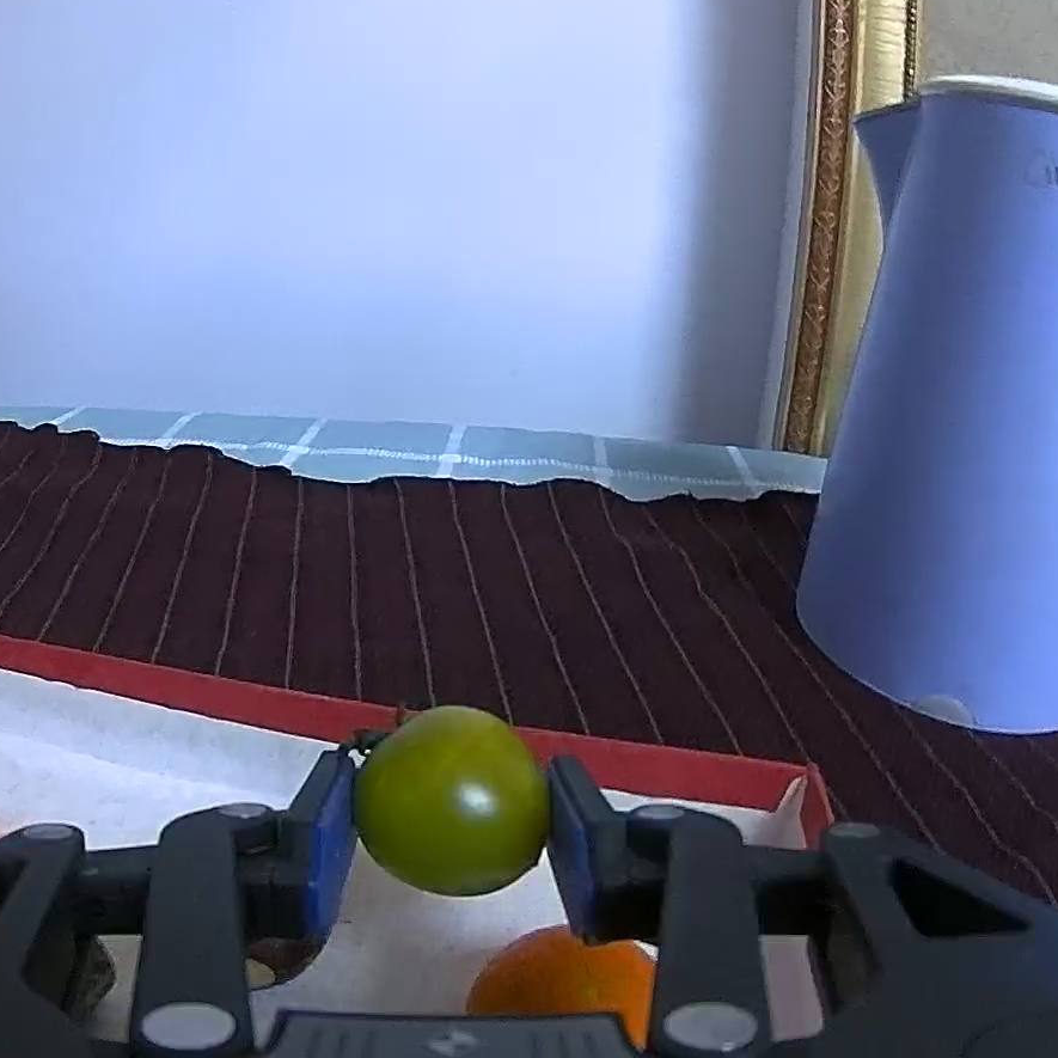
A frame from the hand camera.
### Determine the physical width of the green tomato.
~3.0 centimeters.

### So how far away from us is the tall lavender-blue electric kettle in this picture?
~27.0 centimeters.

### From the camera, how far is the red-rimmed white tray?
~24.7 centimeters.

